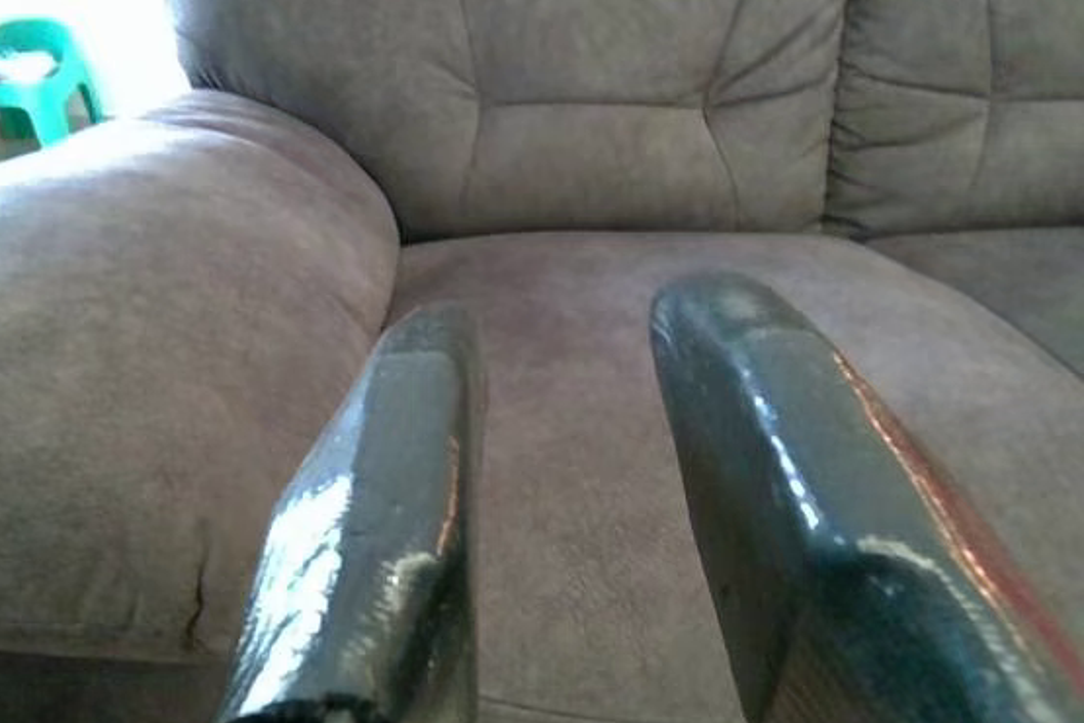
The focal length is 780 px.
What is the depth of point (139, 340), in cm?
32.7
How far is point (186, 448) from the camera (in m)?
0.303
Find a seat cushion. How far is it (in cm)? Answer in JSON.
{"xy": [608, 698], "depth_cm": 35.6}
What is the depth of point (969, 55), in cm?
80.2
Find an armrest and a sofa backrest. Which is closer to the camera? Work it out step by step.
Armrest: pixel (100, 340), depth ≈ 31.7 cm
Sofa backrest: pixel (540, 49), depth ≈ 75.2 cm
Compare the depths: 31.7 < 75.2
Closer: armrest
